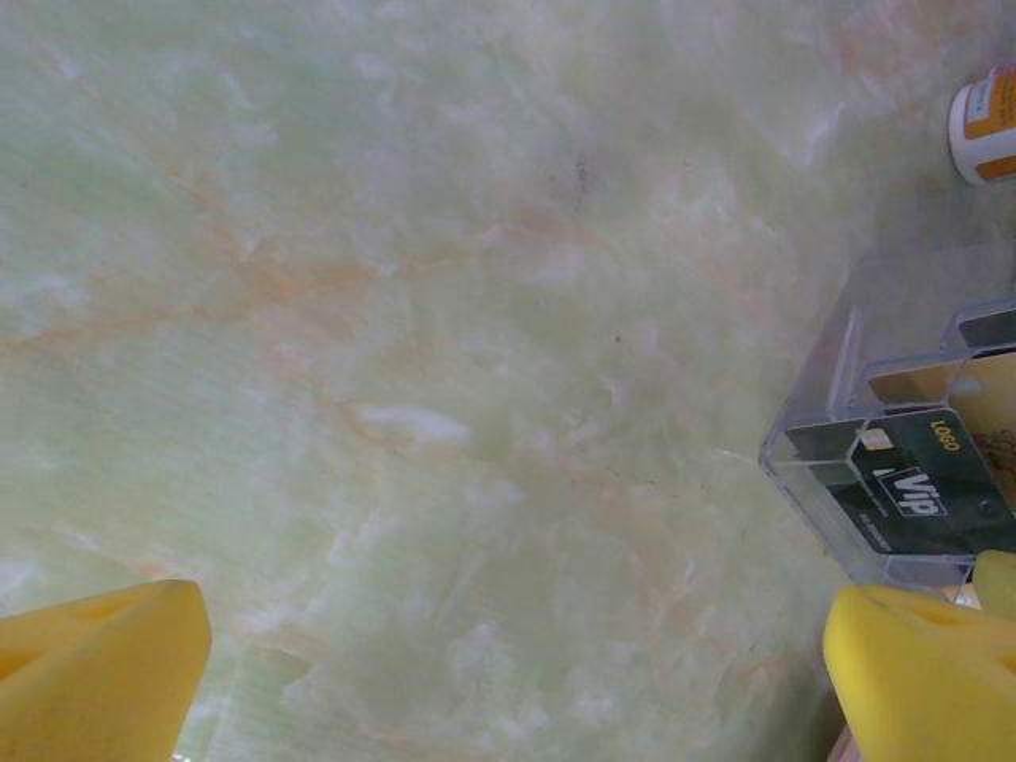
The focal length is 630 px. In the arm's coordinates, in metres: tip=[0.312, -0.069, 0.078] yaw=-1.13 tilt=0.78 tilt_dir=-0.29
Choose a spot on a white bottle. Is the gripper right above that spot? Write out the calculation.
White bottle: at (981, 115)
Going straight down, the gripper lands at: (366, 512)
Offset right in the image ≈ 0.285 m
Offset up in the image ≈ 0.166 m
Image right, in the arm's axes = (cos(yaw), sin(yaw)) = (cos(-1.13), sin(-1.13)) = (0.427, -0.904)
Image up, in the arm's axes = (-sin(yaw), cos(yaw)) = (0.904, 0.427)
Move = offset right × image right + offset up × image up = 0.285 × (0.427, -0.904) + 0.166 × (0.904, 0.427) = (0.272, -0.187) m
Target = tip + move = (0.312, -0.069) + (0.272, -0.187) = (0.584, -0.256) m
Length of the move = √(0.272² + (-0.187)²) = 0.330 m
Lined up (within 0.02 m)? 0.330 ≥ 0.02, so no
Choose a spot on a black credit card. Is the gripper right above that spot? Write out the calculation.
Black credit card: at (915, 488)
Going straight down, the gripper lands at: (366, 512)
Offset right in the image ≈ 0.193 m
Offset up in the image ≈ -0.001 m
Image right, in the arm's axes = (cos(yaw), sin(yaw)) = (cos(-1.13), sin(-1.13)) = (0.427, -0.904)
Image up, in the arm's axes = (-sin(yaw), cos(yaw)) = (0.904, 0.427)
Move = offset right × image right + offset up × image up = 0.193 × (0.427, -0.904) + (-0.001) × (0.904, 0.427) = (0.082, -0.175) m
Target = tip + move = (0.312, -0.069) + (0.082, -0.175) = (0.394, -0.244) m
Length of the move = √(0.082² + (-0.175)²) = 0.193 m
Lined up (within 0.02 m)? 0.193 ≥ 0.02, so no
